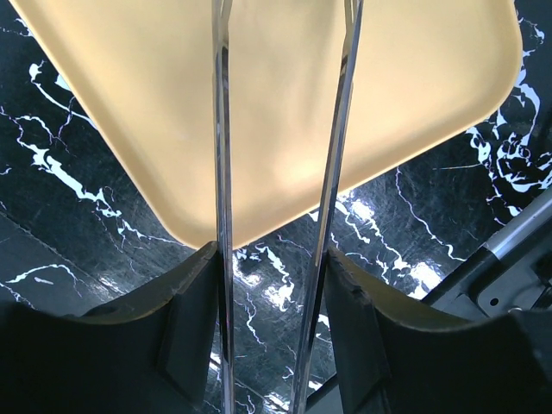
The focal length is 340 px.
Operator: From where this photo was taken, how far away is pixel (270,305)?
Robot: approx. 230 mm
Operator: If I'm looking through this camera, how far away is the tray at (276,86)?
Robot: approx. 185 mm
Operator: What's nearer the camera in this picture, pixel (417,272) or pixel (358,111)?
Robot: pixel (358,111)
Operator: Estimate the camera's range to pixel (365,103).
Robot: approx. 192 mm
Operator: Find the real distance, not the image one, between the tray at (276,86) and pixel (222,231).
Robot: approx. 89 mm
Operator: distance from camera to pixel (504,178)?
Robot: approx. 217 mm
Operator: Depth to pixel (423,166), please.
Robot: approx. 210 mm
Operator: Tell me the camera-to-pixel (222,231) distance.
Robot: approx. 203 mm
